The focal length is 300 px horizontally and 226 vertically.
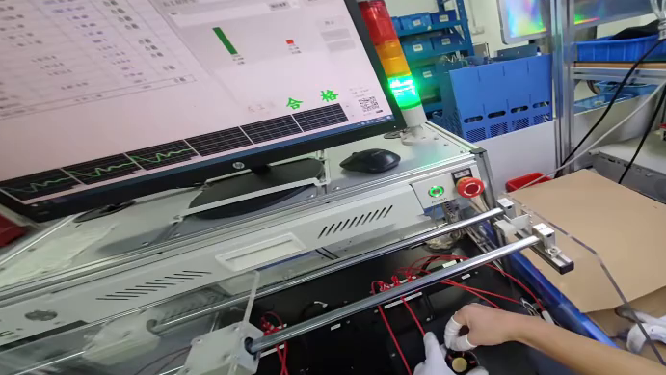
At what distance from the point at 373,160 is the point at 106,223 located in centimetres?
44.5

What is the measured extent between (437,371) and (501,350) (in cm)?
13.6

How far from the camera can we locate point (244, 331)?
0.381 meters

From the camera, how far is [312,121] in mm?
477

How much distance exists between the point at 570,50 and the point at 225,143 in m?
0.834

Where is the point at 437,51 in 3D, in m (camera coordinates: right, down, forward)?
(1.113, -2.035, 3.208)

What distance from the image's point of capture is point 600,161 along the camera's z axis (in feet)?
2.494

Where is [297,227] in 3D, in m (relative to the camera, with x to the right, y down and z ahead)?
(-0.039, 0.067, 0.430)

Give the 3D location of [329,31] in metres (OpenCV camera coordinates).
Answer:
(-0.003, -0.257, 0.400)

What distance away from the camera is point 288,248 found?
0.444 metres

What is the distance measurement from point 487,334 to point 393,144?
42.3 cm

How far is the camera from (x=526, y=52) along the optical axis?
0.727 m

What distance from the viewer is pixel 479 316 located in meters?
0.364

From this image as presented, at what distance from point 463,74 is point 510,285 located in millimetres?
713

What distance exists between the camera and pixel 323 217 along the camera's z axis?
425mm

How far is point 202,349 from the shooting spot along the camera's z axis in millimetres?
377

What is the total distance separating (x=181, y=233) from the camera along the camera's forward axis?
1.607 ft

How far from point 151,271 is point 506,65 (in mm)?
920
